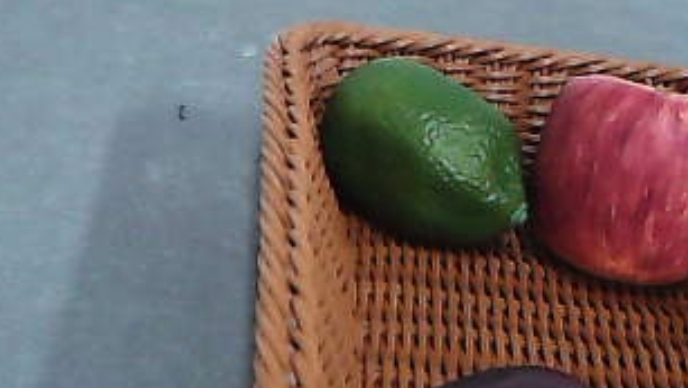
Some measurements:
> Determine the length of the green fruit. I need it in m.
Around 0.081 m, longest side.
